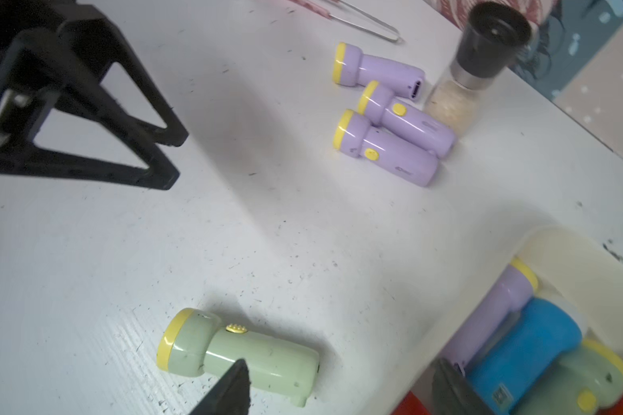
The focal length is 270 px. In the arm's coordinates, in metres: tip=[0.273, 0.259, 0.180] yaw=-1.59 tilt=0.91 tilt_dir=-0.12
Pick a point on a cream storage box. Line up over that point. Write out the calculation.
Cream storage box: pixel (584, 252)
Going straight down, the gripper lands at: (320, 360)
Error right in the image ≈ 0.228 m
Error up in the image ≈ 0.083 m
Image right, in the arm's axes = (cos(yaw), sin(yaw)) = (cos(-1.59), sin(-1.59)) = (-0.019, -1.000)
Image up, in the arm's axes = (-sin(yaw), cos(yaw)) = (1.000, -0.019)
Move = error right · image right + error up · image up = 0.228 · (-0.019, -1.000) + 0.083 · (1.000, -0.019) = (0.079, -0.230) m
Target = tip + move = (0.273, 0.259) + (0.079, -0.230) = (0.352, 0.029) m
Length of the move = √(0.079² + (-0.230)²) = 0.243 m
Already lined up (within 0.02 m)? 0.243 ≥ 0.02, so no
